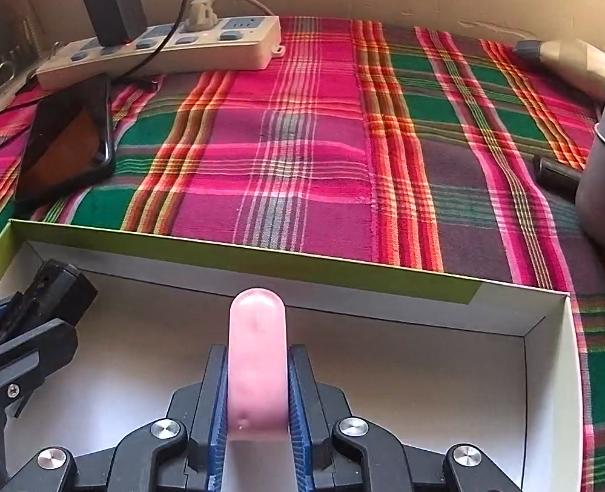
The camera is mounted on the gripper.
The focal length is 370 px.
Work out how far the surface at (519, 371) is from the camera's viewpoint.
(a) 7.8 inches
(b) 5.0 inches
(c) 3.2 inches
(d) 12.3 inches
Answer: b
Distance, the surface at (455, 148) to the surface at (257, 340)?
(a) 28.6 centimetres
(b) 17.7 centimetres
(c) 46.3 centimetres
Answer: b
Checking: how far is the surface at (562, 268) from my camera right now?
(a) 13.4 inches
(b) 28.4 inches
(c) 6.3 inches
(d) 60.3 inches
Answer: c
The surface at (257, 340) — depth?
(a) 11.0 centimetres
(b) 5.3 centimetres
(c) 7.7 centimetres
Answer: a
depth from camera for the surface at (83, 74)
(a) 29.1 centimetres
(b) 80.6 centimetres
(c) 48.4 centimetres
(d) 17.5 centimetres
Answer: a
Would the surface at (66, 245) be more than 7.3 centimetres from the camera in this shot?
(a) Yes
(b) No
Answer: a
